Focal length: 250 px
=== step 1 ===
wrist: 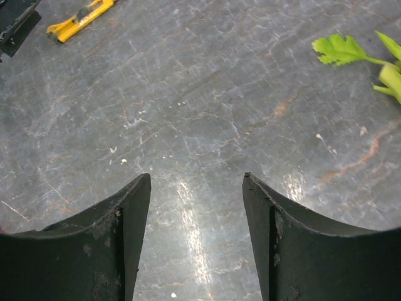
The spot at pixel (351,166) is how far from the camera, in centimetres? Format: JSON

{"estimate_cm": 28.5}

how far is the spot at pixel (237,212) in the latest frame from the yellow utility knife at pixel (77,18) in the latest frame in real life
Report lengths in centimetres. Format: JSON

{"estimate_cm": 37.4}

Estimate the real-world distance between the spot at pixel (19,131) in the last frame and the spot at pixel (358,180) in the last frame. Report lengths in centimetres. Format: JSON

{"estimate_cm": 51.7}

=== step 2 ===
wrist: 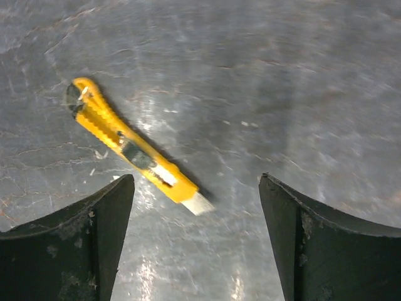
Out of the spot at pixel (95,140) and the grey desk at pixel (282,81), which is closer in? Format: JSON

{"estimate": "grey desk at pixel (282,81)"}

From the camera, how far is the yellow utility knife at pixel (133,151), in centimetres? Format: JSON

{"estimate_cm": 19.2}

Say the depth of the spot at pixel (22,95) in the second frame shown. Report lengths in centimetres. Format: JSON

{"estimate_cm": 20.2}

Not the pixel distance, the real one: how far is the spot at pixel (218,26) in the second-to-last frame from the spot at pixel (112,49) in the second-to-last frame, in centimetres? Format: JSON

{"estimate_cm": 16.5}

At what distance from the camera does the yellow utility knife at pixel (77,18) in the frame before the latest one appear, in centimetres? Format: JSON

{"estimate_cm": 37.4}

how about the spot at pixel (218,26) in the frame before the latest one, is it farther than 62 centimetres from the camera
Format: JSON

{"estimate": false}

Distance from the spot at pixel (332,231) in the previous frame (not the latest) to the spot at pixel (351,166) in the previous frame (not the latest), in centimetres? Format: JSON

{"estimate_cm": 26.2}

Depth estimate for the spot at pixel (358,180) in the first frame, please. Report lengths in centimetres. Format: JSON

{"estimate_cm": 28.3}

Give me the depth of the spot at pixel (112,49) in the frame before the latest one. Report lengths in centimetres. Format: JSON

{"estimate_cm": 37.1}

